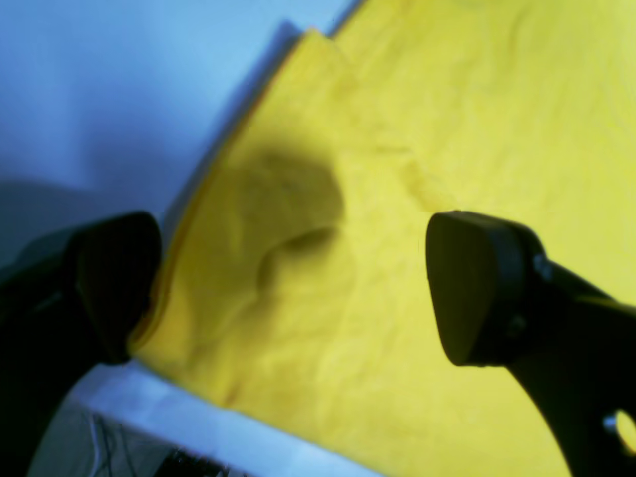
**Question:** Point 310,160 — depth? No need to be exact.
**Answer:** Somewhere near 13 centimeters.

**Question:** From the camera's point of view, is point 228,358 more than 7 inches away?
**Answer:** no

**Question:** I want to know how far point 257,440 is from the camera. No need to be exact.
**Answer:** It's 13 centimeters away.

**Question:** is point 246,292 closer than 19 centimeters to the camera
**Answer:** yes

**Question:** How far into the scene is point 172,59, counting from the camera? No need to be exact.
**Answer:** It's roughly 11 centimeters from the lens.

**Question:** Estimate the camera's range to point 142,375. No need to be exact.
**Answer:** Looks like 11 centimeters.

